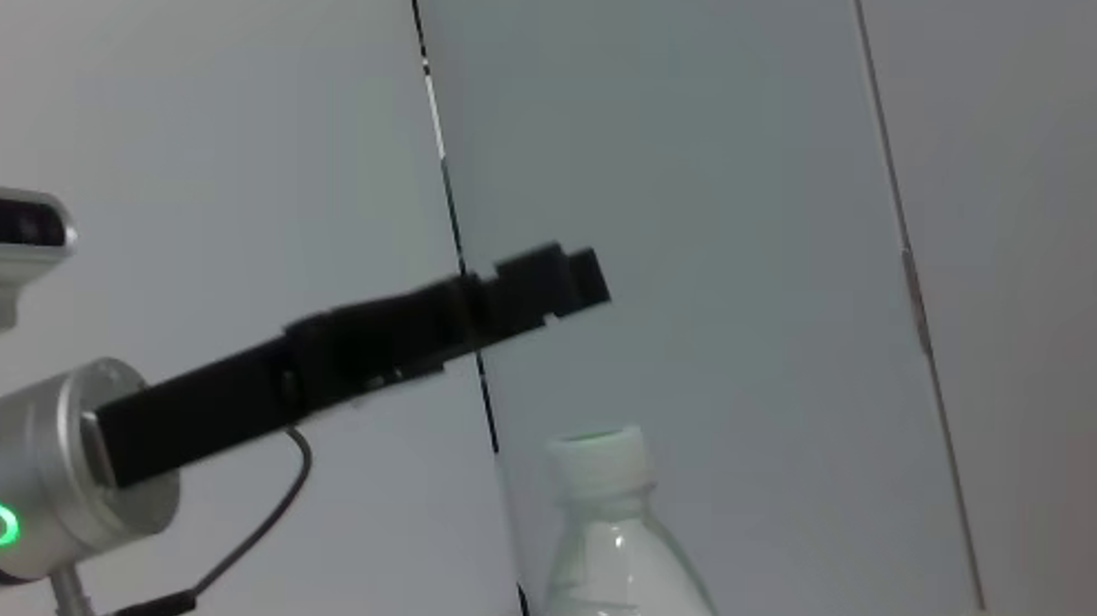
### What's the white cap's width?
0.7 in

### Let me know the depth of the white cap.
16.0 in

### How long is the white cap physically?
1.1 in

